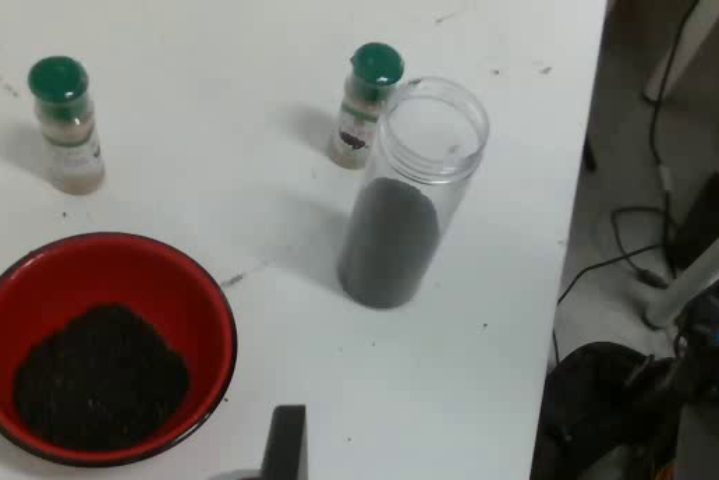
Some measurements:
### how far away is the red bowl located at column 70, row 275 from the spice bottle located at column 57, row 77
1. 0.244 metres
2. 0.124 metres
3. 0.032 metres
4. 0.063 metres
2.

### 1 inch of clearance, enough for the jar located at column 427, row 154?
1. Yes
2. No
2.

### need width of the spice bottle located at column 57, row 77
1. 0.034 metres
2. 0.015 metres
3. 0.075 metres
1.

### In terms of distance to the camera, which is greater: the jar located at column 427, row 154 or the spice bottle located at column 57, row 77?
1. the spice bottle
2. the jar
1.

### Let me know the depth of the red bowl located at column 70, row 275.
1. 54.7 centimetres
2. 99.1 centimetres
1.

